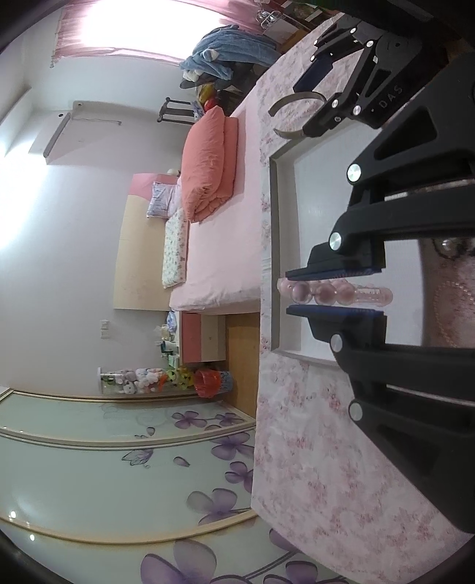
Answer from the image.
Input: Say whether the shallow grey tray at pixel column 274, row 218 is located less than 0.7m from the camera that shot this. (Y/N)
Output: Y
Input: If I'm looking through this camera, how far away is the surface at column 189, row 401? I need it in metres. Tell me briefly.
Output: About 1.96m.
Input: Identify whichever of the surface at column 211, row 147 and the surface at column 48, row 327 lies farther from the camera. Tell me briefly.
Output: the surface at column 48, row 327
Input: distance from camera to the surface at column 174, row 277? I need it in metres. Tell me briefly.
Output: Somewhere near 1.77m.
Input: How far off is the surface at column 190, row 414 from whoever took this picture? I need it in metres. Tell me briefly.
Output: About 1.66m from the camera.
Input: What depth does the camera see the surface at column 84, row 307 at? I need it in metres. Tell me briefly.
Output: Depth: 1.75m.
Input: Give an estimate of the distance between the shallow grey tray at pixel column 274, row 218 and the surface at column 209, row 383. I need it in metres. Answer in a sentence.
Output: They're about 1.74m apart.
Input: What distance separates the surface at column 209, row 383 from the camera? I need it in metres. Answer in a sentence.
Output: Its depth is about 1.80m.
